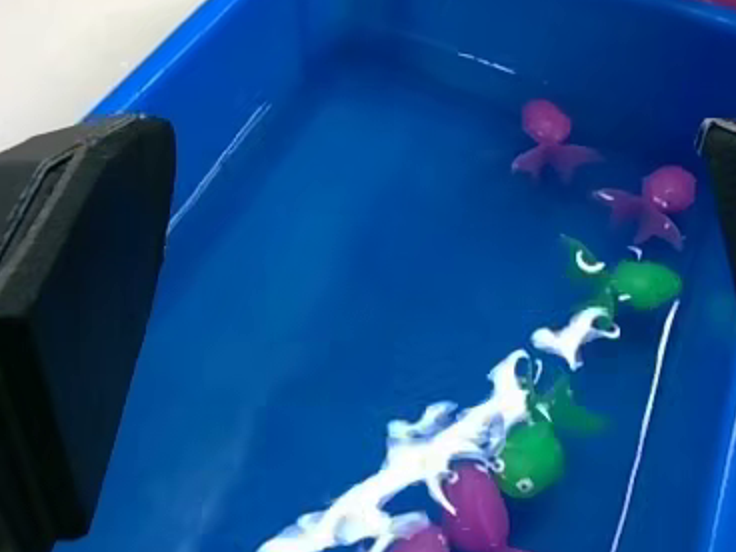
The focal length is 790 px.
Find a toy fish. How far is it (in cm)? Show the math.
Position in the image: (671, 187)
Edge pixels: (592, 199), (684, 208)
Size in pixels = √((684 - 592)² + (208 - 199)²) = 92 px
Physical size ≈ 3.2 cm
Depth = focal length × physical size / size in pixels = 790 × 3.2 / 92 = 27.5 cm
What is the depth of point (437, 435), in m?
0.226
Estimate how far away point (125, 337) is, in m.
0.078
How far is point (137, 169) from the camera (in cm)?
8.1
